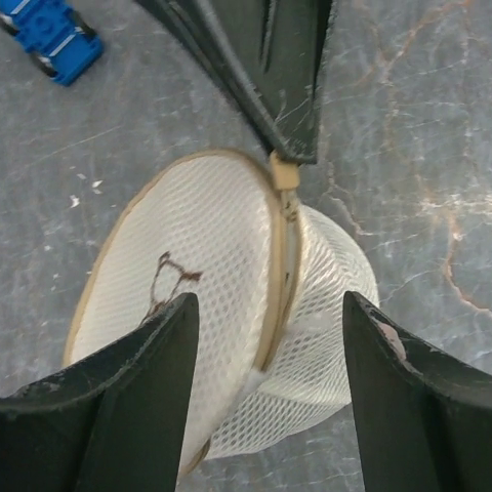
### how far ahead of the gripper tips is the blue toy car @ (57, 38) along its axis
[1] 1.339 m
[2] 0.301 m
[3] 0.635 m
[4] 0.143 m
[2] 0.301 m

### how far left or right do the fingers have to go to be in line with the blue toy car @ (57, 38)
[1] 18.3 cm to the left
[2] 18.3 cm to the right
[1] 18.3 cm to the left

